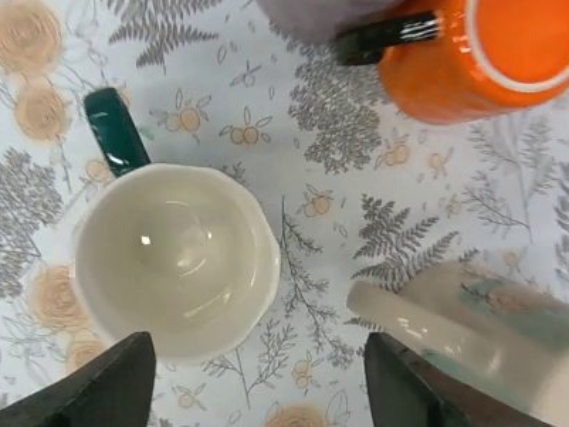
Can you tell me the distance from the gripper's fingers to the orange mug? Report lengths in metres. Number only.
0.204

